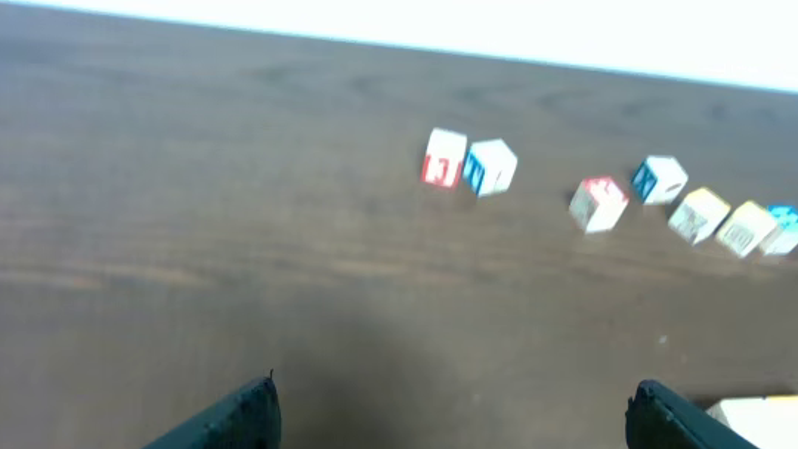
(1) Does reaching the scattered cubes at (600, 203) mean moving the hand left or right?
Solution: right
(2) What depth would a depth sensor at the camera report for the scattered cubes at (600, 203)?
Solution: ~37.4cm
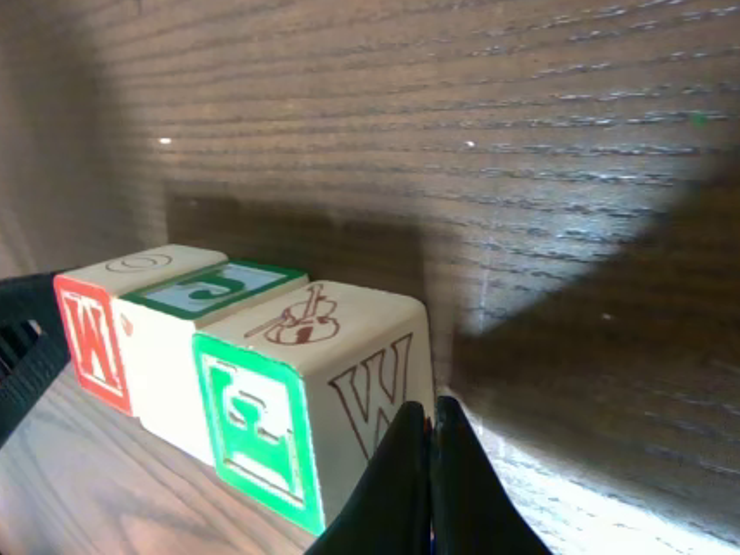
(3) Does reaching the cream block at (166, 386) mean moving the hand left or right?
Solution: left
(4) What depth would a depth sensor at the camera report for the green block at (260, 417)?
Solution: ~8.5cm
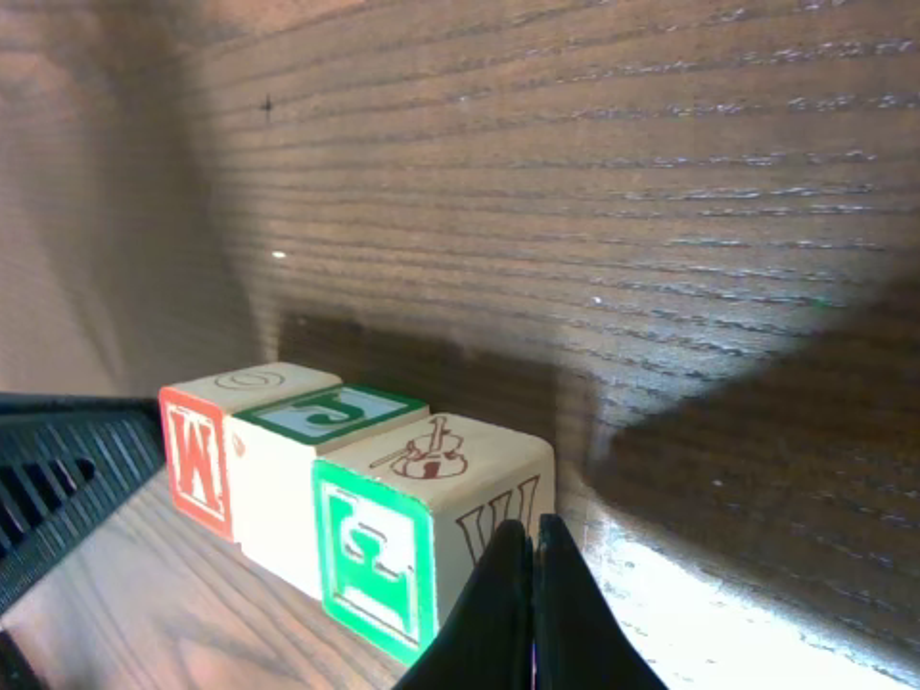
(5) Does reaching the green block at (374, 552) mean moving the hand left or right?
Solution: left
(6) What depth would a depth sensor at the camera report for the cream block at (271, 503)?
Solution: ~11.3cm
